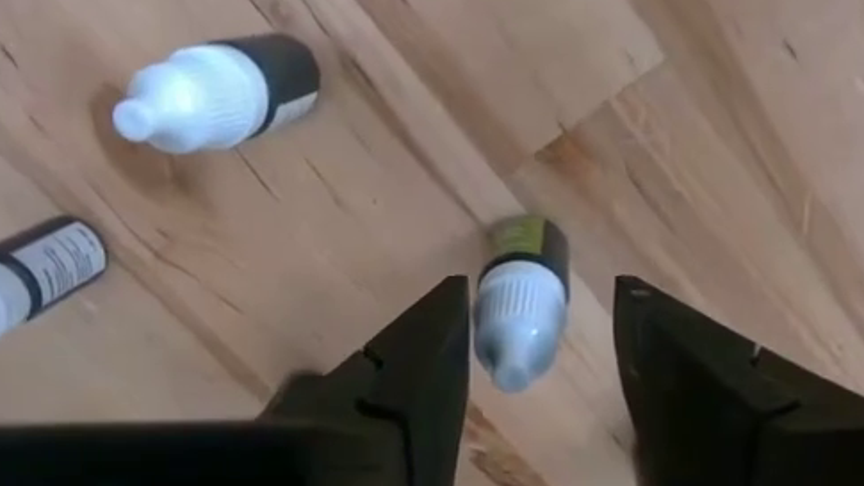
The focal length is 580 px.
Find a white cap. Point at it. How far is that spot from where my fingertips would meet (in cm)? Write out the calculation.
Where the fingertips would meet: pixel (548, 298), depth ≈ 10.9 cm
White cap: pixel (521, 307), depth ≈ 10.0 cm
Forward = object depth − fingertip depth = 10.0 − 10.9 = -0.9 cm
Right of the fingertips ≈ -0.6 cm
Down from the fingertips ≈ 0.0 cm
Straight-line distance = √(forward² + right² + down²) = √((-0.9)² + (-0.6)² + 0.0²) = 1.1 cm
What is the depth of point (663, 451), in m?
0.08
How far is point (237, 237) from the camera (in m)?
0.14
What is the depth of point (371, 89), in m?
0.13
